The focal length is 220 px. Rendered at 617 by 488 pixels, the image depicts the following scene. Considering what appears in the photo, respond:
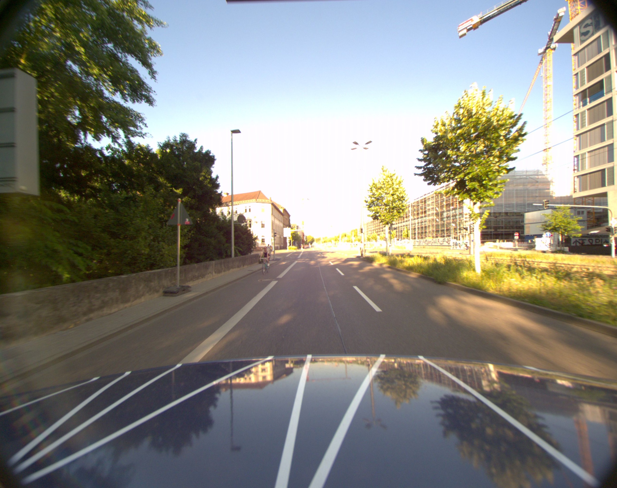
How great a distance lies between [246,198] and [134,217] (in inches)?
2044

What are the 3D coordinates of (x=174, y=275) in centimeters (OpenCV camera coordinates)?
(-443, 96, 712)

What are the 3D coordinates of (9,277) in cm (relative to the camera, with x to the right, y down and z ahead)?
(-635, 64, 458)

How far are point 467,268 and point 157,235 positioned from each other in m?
11.5

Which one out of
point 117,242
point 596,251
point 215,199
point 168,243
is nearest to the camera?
point 117,242

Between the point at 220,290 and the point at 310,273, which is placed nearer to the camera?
the point at 220,290

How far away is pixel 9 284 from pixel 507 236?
97.0 metres

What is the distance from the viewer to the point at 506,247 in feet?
145

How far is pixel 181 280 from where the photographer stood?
295 inches

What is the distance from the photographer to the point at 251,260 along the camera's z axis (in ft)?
51.6

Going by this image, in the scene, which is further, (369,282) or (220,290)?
(369,282)

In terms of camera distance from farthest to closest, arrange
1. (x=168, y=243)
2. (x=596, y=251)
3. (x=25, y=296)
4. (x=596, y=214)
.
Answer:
(x=596, y=214) → (x=596, y=251) → (x=168, y=243) → (x=25, y=296)

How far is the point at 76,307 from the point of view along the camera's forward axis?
4152 millimetres

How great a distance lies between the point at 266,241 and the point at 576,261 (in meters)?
48.8

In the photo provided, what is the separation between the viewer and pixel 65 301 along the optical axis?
397cm

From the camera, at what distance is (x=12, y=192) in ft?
10.7

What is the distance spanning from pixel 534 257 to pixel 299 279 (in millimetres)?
17874

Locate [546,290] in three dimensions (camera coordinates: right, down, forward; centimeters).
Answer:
(647, 121, 593)

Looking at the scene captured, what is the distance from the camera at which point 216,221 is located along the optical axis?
12.7 meters

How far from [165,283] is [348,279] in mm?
7148

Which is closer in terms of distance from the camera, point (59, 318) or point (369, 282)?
point (59, 318)

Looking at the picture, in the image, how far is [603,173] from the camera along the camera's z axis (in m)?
29.9

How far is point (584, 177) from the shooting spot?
31.7m
